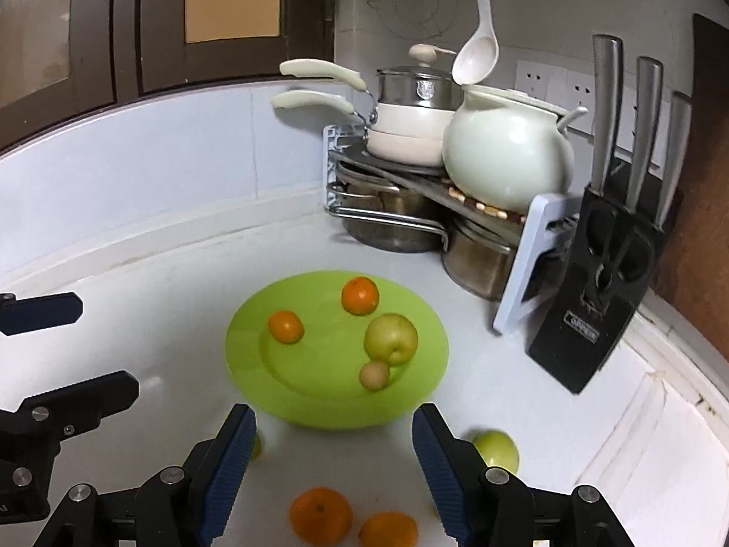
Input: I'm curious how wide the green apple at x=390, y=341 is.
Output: 0.049 m wide.
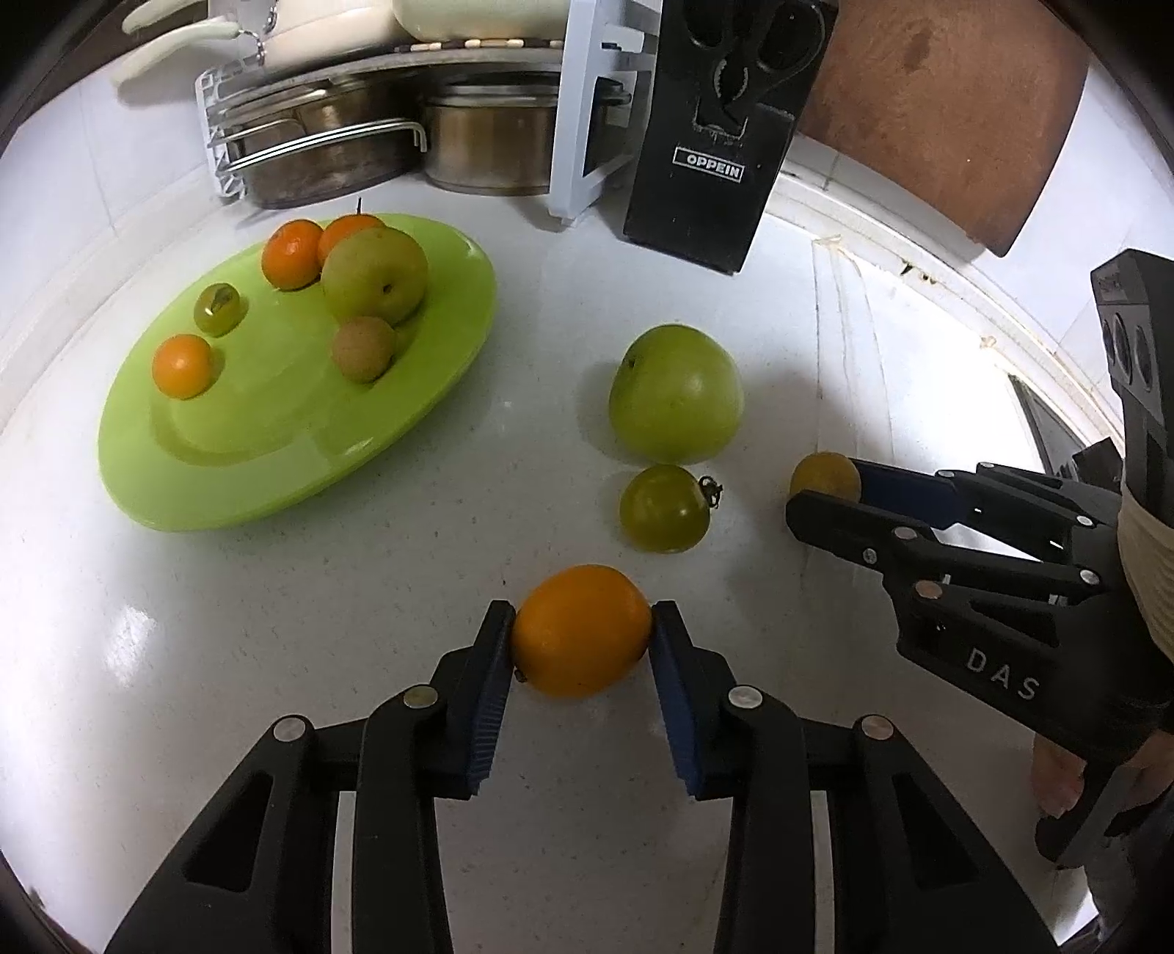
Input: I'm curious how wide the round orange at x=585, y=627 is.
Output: 0.036 m wide.
